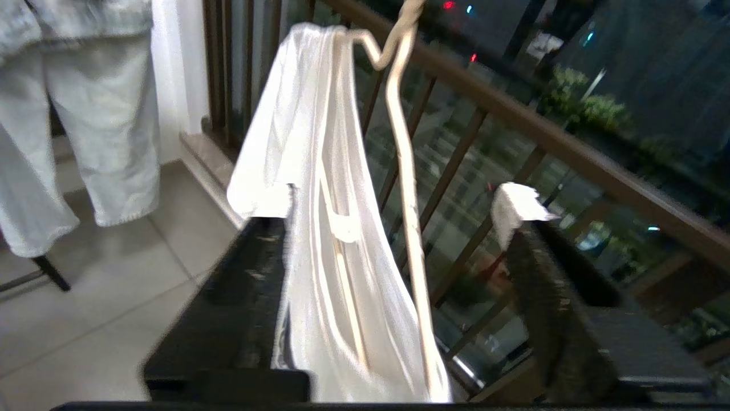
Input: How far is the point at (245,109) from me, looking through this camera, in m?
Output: 1.065
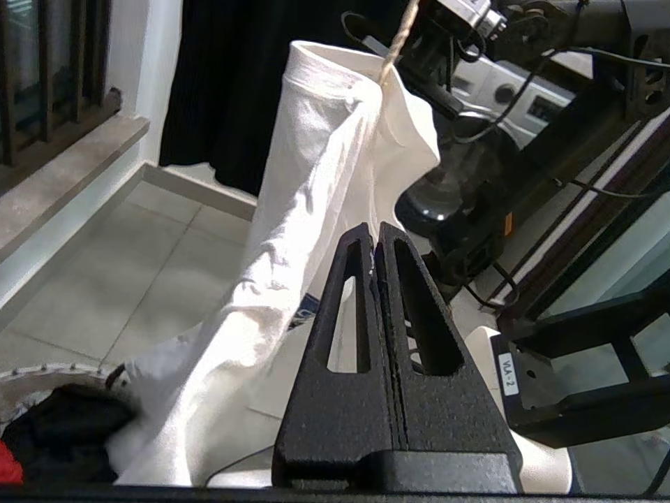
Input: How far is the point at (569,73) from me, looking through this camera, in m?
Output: 1.110
